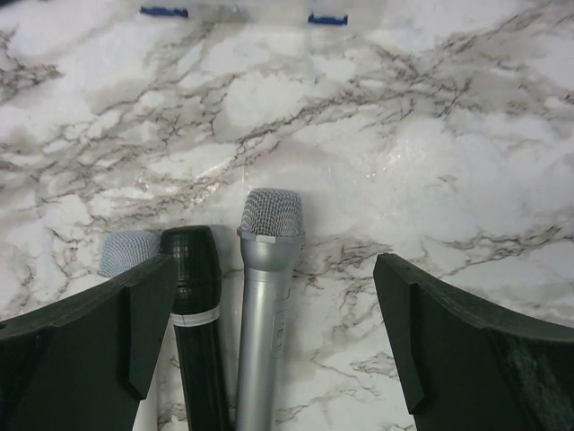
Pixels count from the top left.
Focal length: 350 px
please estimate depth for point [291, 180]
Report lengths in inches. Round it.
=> approximately 11 in
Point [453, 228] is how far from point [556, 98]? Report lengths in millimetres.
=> approximately 119 mm
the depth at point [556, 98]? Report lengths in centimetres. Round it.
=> approximately 25 cm
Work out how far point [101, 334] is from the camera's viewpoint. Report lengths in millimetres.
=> approximately 90 mm
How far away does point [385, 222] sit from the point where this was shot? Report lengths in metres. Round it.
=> approximately 0.27 m
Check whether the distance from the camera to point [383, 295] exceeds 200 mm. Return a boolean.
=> false
